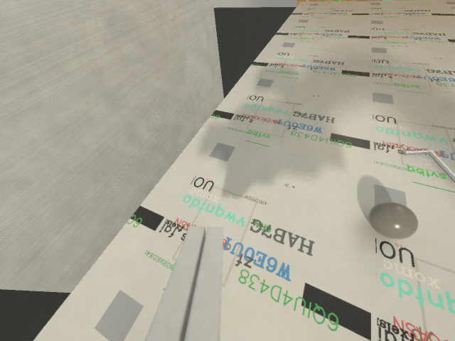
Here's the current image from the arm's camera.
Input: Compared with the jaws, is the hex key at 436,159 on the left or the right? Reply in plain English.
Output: Right for the hex key at 436,159.
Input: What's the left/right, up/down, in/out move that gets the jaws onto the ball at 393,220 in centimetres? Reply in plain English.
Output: 11.8 cm right, 0.3 cm up and 1.9 cm forward, gripper frame.
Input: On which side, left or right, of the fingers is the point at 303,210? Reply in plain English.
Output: The point at 303,210? right.
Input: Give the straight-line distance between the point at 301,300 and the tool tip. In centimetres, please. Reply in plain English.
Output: I estimate 7.4 cm.
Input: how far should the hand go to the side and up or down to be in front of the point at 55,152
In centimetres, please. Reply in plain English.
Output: I'd say 33.6 cm left and 1.5 cm up.
